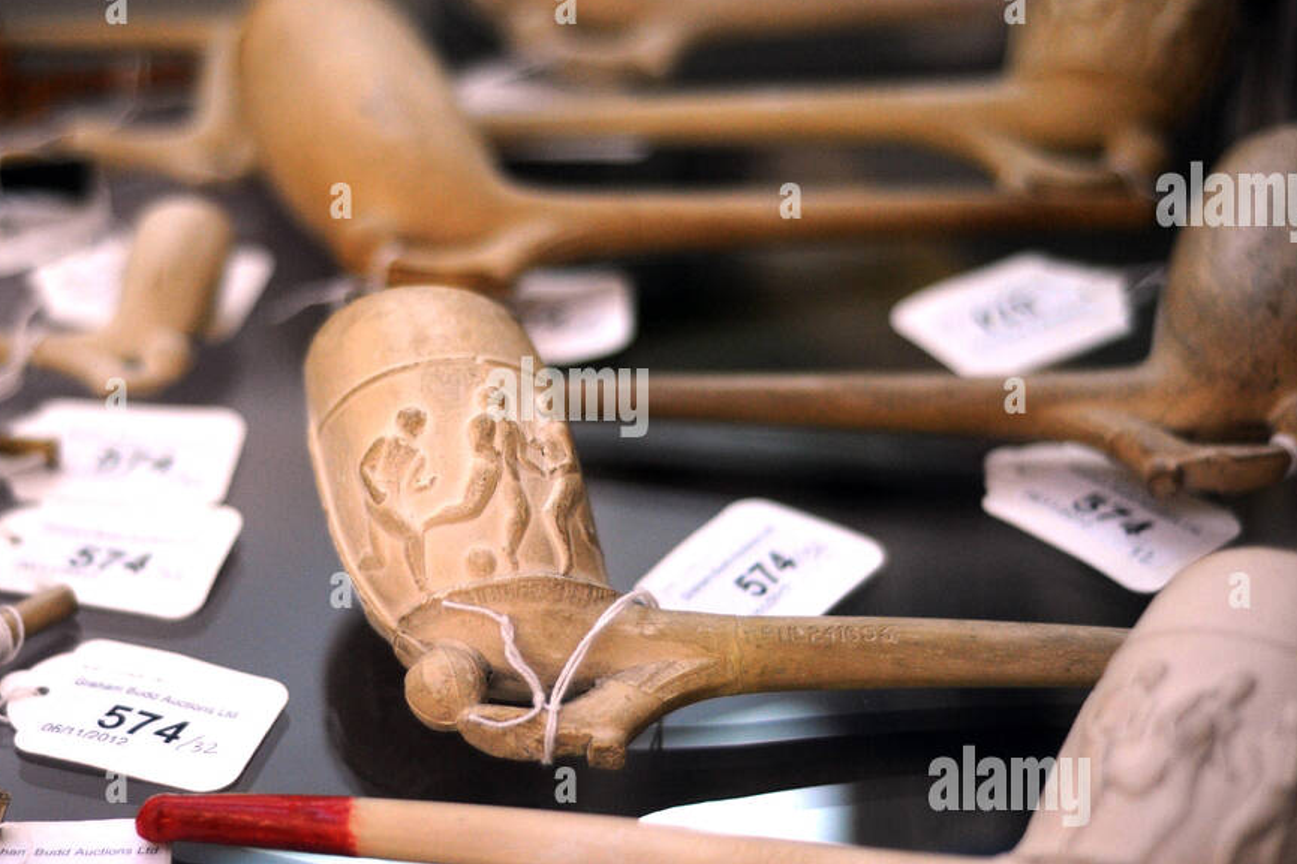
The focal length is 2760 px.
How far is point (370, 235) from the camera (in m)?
0.531
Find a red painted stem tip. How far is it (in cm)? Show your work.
Position in the image: (250, 822)
Edges: (137, 816), (351, 827)
Apparent size = √((351 - 137)² + (827 - 816)²) = 214 px
Real size ≈ 3.2 cm
Distance from the camera = focal length · real size / apparent size = 2760 · 3.2 / 214 = 41.3 cm
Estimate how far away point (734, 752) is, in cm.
43.8
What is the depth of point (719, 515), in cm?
48.4
